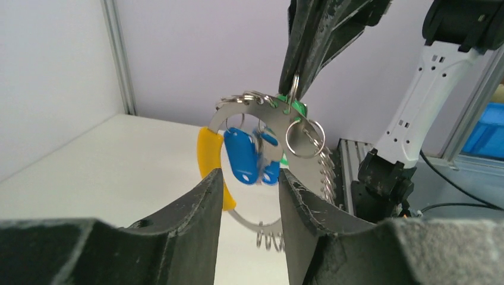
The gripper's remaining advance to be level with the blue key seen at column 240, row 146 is 0.8 inches.
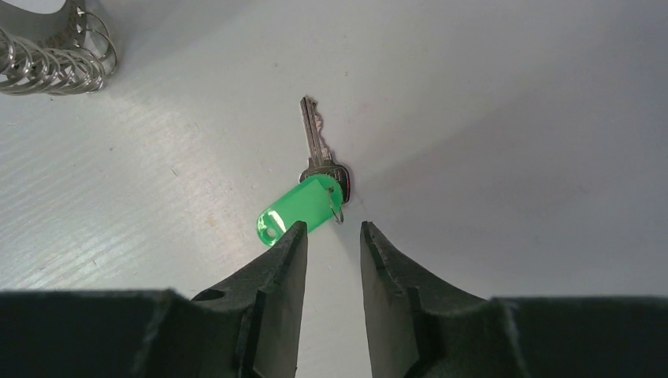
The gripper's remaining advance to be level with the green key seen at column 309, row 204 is 0.7 inches.
